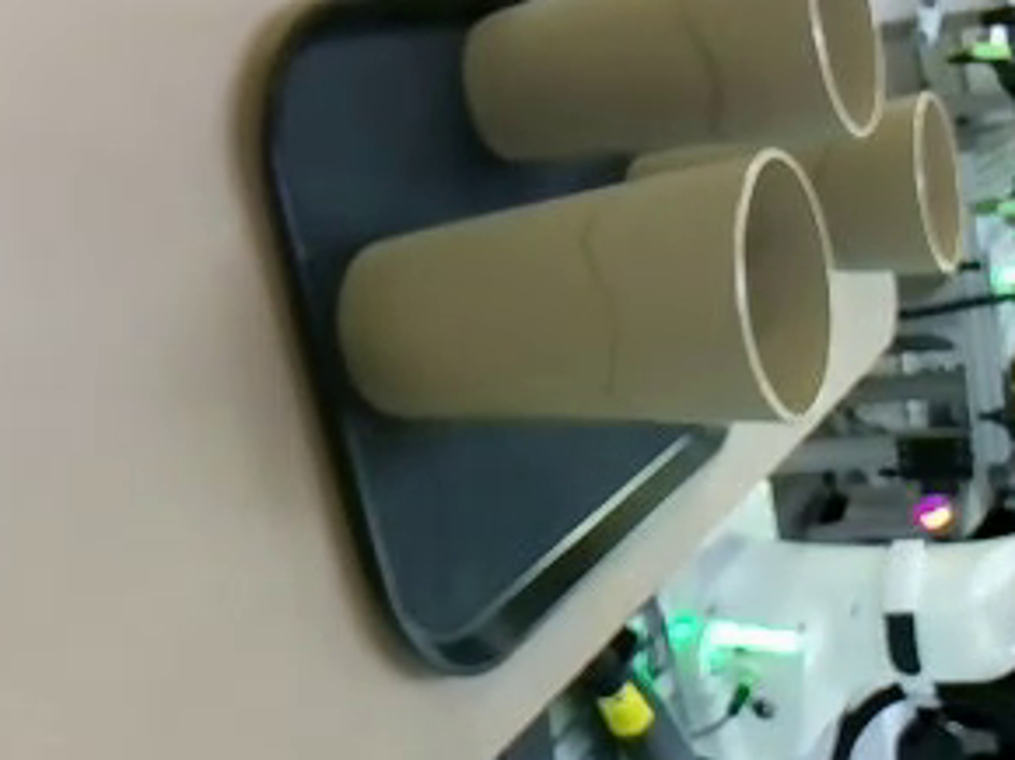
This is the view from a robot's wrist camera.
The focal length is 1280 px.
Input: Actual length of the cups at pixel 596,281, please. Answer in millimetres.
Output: ~170 millimetres
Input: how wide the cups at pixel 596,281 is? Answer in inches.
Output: ~2.8 inches
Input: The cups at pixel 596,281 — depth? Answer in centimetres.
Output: ~38.1 centimetres
